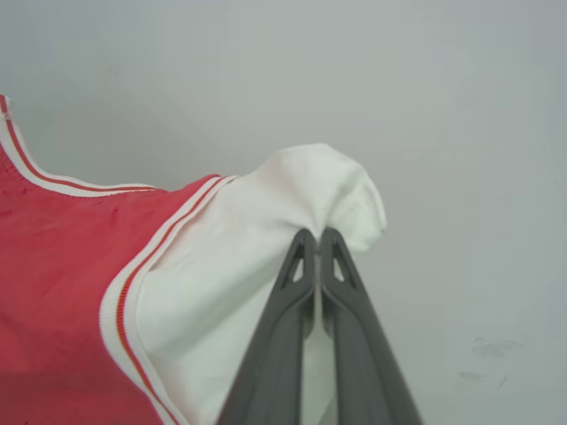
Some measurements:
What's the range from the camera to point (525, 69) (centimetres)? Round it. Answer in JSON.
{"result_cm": 34}
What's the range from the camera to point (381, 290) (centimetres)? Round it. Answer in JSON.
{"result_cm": 55}
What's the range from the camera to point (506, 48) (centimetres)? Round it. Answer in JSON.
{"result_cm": 34}
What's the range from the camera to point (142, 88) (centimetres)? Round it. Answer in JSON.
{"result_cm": 48}
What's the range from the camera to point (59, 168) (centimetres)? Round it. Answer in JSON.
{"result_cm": 59}
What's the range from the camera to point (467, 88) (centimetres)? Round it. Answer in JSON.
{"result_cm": 37}
